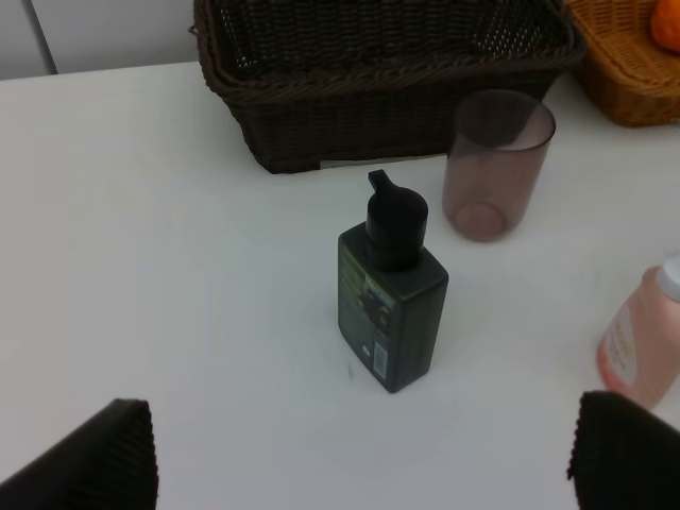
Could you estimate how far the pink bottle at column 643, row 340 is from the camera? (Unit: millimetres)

The depth is 369 mm.

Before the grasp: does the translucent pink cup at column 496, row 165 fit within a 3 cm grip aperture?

No.

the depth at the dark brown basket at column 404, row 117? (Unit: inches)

I'd estimate 20.0 in.

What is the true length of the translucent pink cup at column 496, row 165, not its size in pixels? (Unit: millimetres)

Estimated 111 mm.

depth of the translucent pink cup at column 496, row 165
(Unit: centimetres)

It's about 42.9 cm away.

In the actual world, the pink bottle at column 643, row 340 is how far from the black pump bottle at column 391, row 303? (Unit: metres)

Around 0.149 m.

